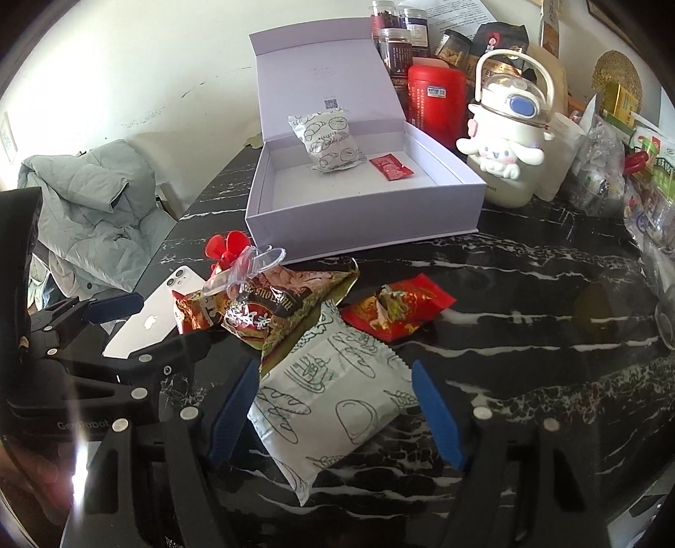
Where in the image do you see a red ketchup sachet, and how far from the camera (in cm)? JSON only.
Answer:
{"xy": [391, 167], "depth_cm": 32.5}

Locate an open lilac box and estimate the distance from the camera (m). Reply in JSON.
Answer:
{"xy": [363, 219], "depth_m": 0.216}

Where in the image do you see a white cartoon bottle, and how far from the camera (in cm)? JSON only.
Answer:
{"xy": [506, 139], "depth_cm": 18.9}

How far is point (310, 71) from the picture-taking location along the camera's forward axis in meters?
0.323

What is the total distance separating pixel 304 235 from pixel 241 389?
157 mm

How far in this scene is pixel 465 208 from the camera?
217mm

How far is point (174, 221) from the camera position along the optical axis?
755mm

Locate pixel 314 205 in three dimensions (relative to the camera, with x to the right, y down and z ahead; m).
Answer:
(-0.016, -0.069, 0.199)

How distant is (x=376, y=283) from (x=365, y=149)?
0.878ft

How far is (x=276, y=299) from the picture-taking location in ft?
0.507

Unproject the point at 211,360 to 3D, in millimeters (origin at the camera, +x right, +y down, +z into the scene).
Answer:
(-100, 56, 188)

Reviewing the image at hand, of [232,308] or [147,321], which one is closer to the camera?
[232,308]

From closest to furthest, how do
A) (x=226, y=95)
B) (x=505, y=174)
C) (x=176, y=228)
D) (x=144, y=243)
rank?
(x=505, y=174)
(x=176, y=228)
(x=226, y=95)
(x=144, y=243)

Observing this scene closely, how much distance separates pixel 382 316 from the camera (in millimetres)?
162

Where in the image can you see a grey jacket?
(93, 202)

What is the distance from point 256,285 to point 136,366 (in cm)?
9.3

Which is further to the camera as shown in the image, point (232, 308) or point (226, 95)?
point (226, 95)

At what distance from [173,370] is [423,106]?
0.466m

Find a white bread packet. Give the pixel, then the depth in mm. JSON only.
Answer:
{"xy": [327, 139], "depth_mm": 300}

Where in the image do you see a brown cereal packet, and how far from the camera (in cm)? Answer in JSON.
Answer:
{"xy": [274, 308], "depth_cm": 15.3}

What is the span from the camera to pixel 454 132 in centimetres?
34.8

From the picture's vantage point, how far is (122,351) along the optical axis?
0.635ft

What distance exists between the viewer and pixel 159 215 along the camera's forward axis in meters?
0.734
